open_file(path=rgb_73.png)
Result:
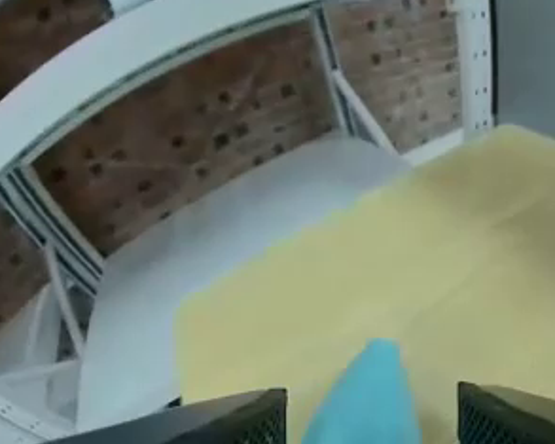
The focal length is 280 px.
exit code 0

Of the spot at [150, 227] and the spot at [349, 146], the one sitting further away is the spot at [150, 227].
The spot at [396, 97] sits 1067 millimeters from the camera.
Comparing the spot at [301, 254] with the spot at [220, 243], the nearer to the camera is the spot at [301, 254].
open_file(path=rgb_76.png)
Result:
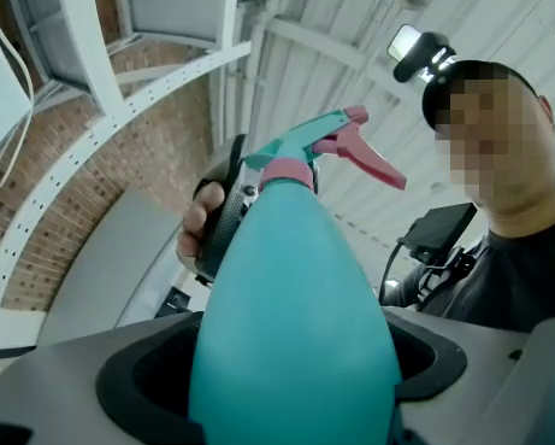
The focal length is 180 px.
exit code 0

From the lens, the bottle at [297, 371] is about 55 millimeters away.
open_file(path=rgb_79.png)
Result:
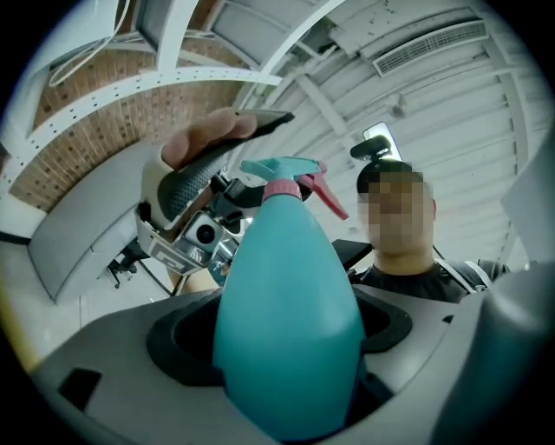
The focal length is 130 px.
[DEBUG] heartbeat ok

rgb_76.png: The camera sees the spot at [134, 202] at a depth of 1079 millimeters.
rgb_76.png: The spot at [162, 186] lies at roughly 1581 millimeters from the camera.
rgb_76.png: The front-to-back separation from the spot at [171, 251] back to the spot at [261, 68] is 294 millimeters.
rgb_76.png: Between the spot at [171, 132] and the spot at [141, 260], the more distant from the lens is the spot at [171, 132].
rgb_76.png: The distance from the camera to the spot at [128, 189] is 1093 millimeters.
